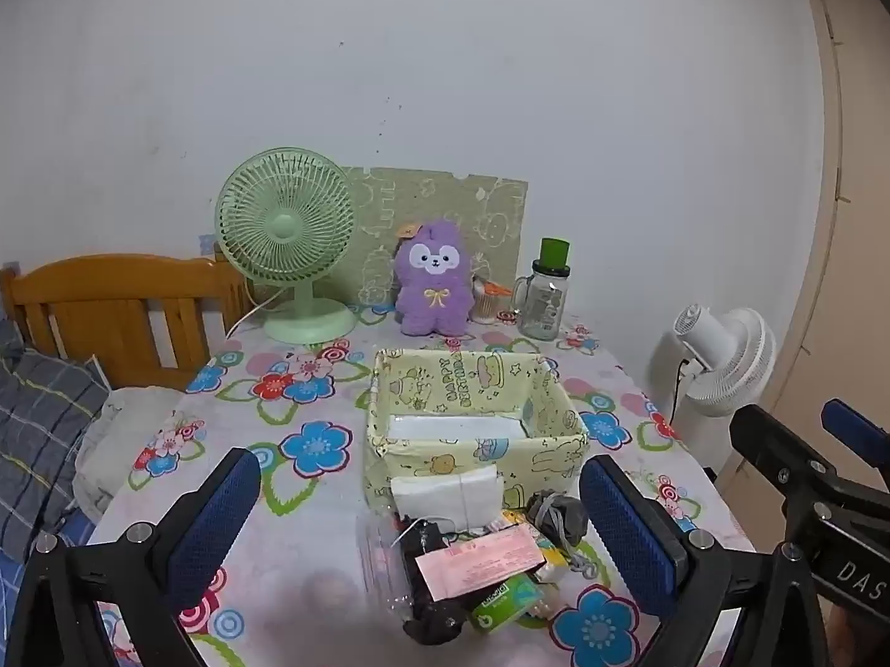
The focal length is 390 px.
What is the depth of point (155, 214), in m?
0.681
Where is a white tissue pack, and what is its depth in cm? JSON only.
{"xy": [455, 493], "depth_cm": 29.6}
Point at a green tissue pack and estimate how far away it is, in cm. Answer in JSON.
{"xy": [505, 599], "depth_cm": 23.7}
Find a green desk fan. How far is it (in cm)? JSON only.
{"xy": [286, 256], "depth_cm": 53.4}
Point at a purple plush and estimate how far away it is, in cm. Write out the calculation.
Location: (435, 287)
Edges: (396, 281), (472, 276)
Apparent size = sqrt((472 - 396)^2 + (281 - 276)^2) = 76 px
Physical size ≈ 14.2 cm
Depth = focal length * physical size / apparent size = 390 * 14.2 / 76 = 72.9 cm
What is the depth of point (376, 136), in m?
0.663
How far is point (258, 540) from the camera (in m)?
0.301
